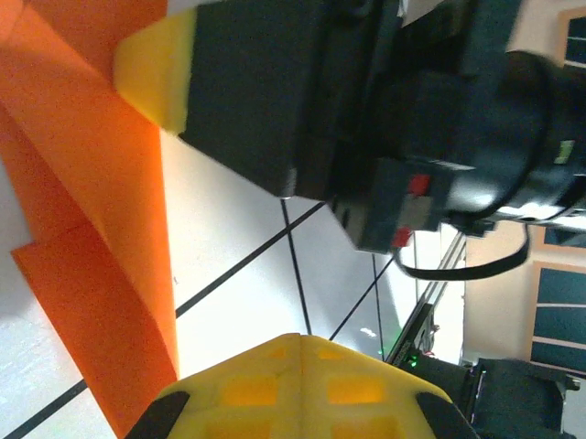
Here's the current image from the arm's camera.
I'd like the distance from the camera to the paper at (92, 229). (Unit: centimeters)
11.9 centimeters.

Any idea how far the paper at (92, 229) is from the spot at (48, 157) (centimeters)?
2.6 centimeters.

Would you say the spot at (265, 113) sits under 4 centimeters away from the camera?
No.

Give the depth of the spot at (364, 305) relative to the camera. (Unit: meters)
0.305 meters.

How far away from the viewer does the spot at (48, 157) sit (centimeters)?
10.6 centimeters.

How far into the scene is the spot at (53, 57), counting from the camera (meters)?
0.105 meters.

